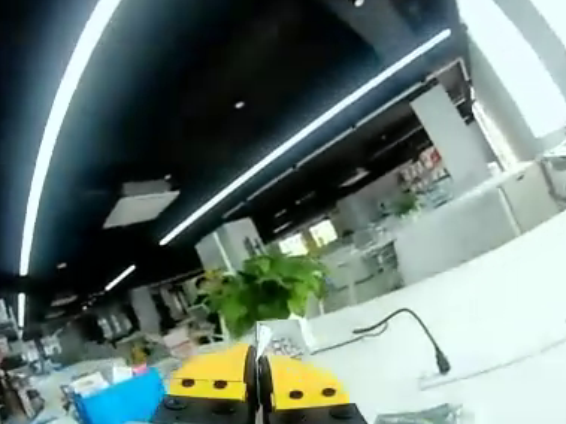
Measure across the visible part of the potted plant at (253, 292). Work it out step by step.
True size ≈ 35.4 cm
Endpoints: (207, 308), (325, 268)
Size in pixels = √((325 - 207)² + (308 - 268)²) = 125 px
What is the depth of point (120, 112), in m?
2.614
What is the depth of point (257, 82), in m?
3.039
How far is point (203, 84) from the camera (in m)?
2.777
